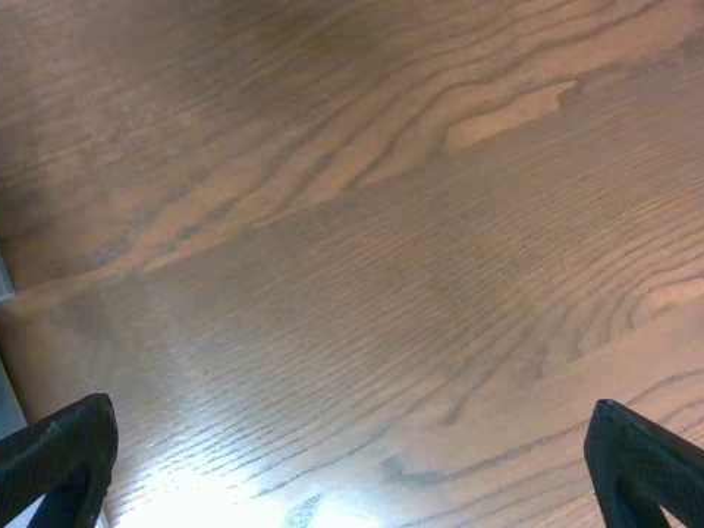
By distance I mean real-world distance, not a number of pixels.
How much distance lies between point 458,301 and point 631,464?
26.3 centimetres

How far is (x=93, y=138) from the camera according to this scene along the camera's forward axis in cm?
29.6

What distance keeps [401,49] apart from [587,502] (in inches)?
14.39

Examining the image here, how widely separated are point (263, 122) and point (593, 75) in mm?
258

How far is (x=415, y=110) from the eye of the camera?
0.339 m

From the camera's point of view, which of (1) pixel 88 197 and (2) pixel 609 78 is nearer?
(1) pixel 88 197

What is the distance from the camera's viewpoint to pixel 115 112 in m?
0.299

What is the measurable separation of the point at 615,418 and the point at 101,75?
0.330 metres

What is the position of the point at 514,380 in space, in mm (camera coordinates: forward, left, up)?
(350, -119, -86)

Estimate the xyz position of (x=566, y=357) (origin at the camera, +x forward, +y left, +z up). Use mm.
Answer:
(359, -163, -70)

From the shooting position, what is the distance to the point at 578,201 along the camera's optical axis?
36.4cm

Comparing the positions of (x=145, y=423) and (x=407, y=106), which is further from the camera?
(x=407, y=106)

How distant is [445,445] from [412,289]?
0.113m

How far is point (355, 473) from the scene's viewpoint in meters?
0.325

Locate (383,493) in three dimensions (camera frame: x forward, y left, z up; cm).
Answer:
(32.9, -2.2, -15.9)

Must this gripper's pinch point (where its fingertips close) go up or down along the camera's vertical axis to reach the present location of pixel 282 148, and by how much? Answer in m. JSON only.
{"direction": "up", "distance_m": 0.112}

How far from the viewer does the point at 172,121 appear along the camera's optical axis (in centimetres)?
30.6

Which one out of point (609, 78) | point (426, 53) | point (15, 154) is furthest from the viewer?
point (609, 78)

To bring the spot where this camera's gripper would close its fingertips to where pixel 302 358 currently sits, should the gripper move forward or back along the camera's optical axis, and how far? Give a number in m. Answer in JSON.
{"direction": "forward", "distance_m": 0.225}

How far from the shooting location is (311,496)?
0.319 m

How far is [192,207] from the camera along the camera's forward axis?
0.308 metres

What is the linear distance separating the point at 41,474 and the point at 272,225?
0.251 metres

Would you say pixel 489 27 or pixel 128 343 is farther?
pixel 489 27

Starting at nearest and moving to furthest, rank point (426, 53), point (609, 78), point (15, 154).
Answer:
point (15, 154) < point (426, 53) < point (609, 78)

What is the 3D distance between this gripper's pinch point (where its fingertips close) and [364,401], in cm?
24.0

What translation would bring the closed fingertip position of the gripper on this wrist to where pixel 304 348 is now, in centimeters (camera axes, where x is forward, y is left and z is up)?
(22.5, 3.1, -2.2)

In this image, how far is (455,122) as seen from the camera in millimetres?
345
